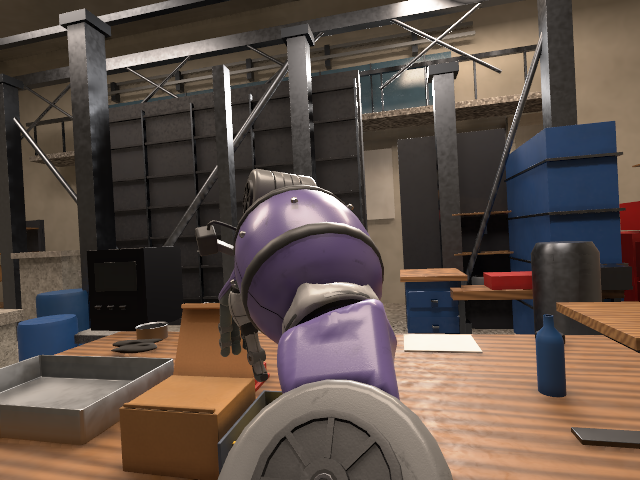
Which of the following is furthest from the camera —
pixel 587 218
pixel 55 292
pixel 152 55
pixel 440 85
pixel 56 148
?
pixel 56 148

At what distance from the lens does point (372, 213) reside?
6.655m

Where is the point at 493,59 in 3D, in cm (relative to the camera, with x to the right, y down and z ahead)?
(305.0, -317.3, 622.2)

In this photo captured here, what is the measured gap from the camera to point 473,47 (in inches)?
247.64

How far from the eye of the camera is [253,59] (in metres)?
7.096

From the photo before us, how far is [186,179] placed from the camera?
225.27 inches

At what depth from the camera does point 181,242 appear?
5763mm

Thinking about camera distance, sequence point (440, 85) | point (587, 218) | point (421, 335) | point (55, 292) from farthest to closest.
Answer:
point (440, 85), point (55, 292), point (587, 218), point (421, 335)

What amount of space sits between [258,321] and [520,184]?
4372mm

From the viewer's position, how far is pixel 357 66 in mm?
6546

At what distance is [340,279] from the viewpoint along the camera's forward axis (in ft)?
0.760

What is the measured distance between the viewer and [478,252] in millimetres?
4494

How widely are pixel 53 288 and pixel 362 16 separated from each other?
5.474 meters

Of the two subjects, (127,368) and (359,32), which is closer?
(127,368)

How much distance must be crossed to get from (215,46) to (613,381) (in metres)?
6.254

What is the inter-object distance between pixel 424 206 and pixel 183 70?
6029mm

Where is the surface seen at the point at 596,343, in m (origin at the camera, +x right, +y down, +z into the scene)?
(1.048, 0.392, 1.341)

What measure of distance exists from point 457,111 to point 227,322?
20.328 feet

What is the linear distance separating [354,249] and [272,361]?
46.98 inches

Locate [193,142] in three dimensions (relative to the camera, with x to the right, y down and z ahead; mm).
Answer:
(-1999, -1541, 5594)

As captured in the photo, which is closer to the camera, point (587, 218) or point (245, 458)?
point (245, 458)

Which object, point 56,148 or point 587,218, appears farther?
point 56,148

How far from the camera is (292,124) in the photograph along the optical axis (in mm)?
4538
